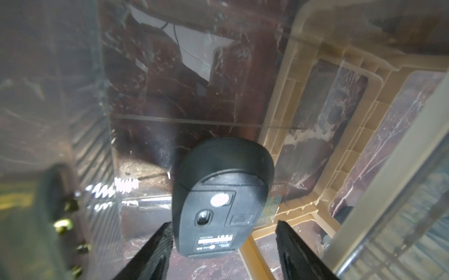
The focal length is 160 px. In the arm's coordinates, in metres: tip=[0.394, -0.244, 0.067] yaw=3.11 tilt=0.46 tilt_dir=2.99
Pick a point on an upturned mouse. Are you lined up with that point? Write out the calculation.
Upturned mouse: pixel (222, 194)
Spot straight below the gripper: (222, 223)
Error right in the image ≈ 0.001 m
Error up in the image ≈ 0.023 m
Image right, in the arm's axes = (cos(yaw), sin(yaw)) = (cos(3.11), sin(3.11)) = (-1.000, 0.032)
Image up, in the arm's axes = (-sin(yaw), cos(yaw)) = (-0.032, -1.000)
Move = error right × image right + error up × image up = 0.001 × (-1.000, 0.032) + 0.023 × (-0.032, -1.000) = (-0.002, -0.023) m
New position = tip + move = (0.394, -0.244) + (-0.002, -0.023) = (0.392, -0.267) m
Length of the move = √((-0.002)² + (-0.023)²) = 0.023 m
Lined up (within 0.02 m)? 0.023 ≥ 0.02, so no
